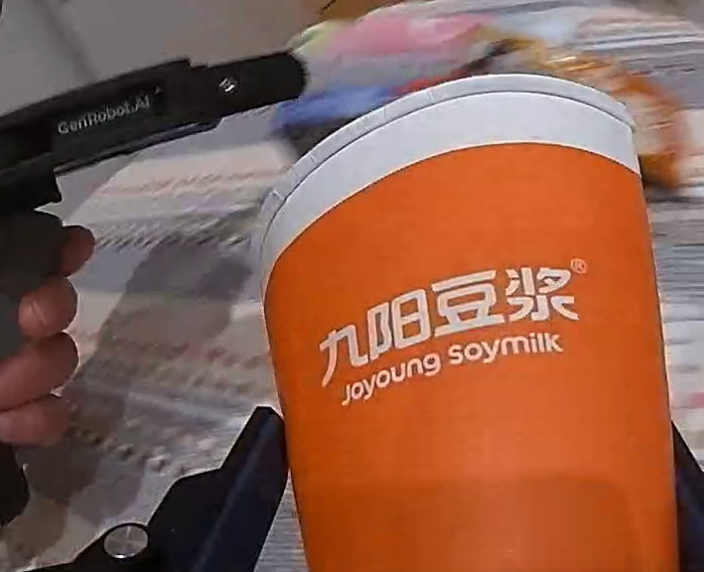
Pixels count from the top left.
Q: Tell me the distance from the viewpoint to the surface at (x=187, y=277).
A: ~326 mm
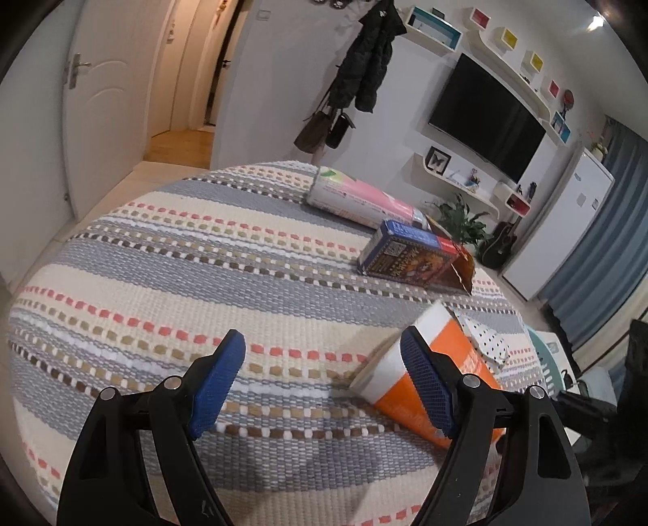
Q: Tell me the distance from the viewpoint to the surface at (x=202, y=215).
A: ~223 mm
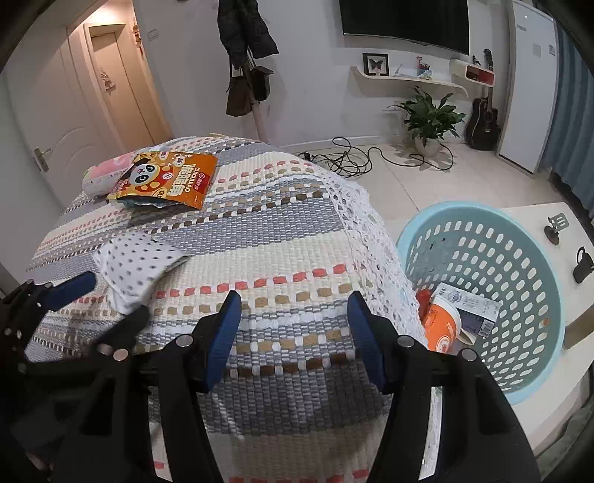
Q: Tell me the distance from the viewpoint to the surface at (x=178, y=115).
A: ~1355 mm
